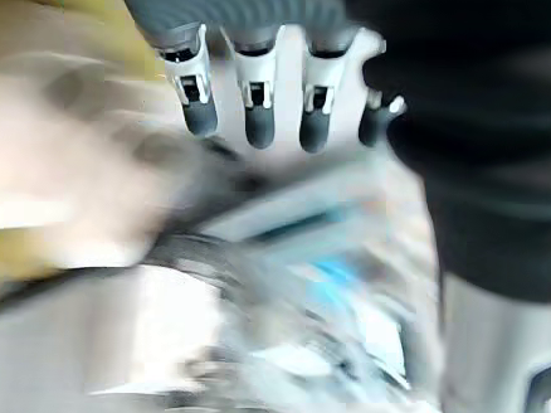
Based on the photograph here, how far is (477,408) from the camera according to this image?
8.1 centimetres

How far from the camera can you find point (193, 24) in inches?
3.35

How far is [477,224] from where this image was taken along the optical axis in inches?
2.31

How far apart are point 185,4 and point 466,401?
0.10 m

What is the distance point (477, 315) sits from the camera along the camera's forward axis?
6.9cm

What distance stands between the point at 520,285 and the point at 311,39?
13.2cm

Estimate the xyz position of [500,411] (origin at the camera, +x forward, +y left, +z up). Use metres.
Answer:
(0.078, -0.047, -0.043)

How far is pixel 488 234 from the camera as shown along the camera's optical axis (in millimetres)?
58

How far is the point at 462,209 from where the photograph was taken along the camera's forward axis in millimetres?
58

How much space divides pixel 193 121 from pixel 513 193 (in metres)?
0.15

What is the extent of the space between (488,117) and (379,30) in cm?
2.2

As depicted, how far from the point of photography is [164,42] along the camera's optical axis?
98 mm

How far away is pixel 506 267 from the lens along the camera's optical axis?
0.194 ft

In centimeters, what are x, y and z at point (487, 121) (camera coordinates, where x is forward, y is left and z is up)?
(4.8, -2.7, 1.1)

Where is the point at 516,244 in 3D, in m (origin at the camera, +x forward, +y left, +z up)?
(0.057, -0.037, -0.006)

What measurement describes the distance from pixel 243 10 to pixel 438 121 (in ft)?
0.14

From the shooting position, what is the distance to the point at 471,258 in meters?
0.06
